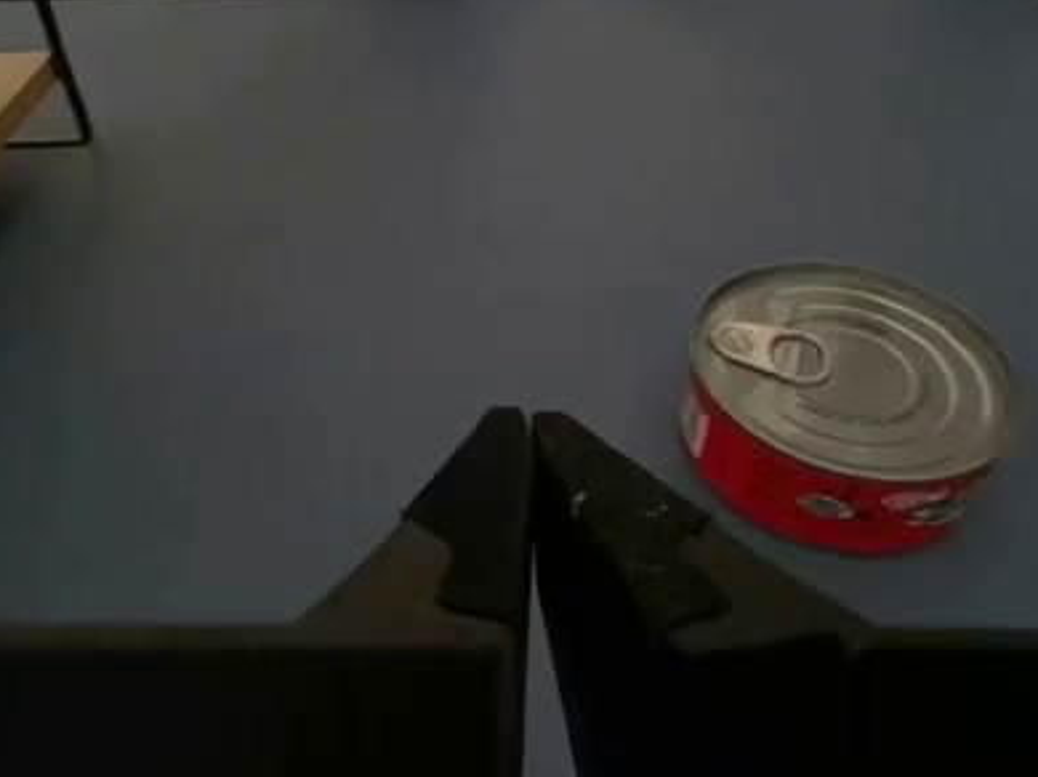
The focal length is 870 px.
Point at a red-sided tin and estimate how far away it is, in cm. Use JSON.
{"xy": [847, 419], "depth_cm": 22.4}
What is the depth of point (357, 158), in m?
0.392
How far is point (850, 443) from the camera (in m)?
0.218
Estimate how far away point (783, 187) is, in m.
0.362
